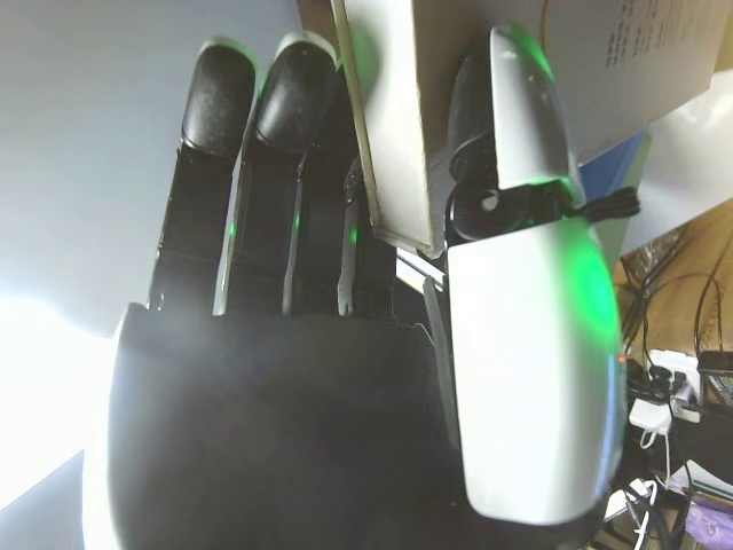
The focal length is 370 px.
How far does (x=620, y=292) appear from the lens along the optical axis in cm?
85.1

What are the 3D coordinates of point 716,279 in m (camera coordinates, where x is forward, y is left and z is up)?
(0.636, -0.641, 0.034)

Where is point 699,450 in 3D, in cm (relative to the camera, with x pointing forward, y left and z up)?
(71.4, -68.9, -32.0)

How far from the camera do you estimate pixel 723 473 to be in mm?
672

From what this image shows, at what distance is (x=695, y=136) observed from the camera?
1.127ft

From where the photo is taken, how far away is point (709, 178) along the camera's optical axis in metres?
0.366

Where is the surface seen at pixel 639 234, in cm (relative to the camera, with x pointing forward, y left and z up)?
(47.5, -36.5, 8.5)

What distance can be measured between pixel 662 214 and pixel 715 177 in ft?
0.249

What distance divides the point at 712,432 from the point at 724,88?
712mm

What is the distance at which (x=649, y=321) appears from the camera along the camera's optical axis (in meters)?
0.743

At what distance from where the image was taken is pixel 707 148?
34.5 centimetres

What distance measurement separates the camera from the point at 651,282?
80.0cm

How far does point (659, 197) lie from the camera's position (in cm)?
41.8

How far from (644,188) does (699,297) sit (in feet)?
1.304

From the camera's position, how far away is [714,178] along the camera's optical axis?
1.195 feet

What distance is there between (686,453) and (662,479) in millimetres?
122
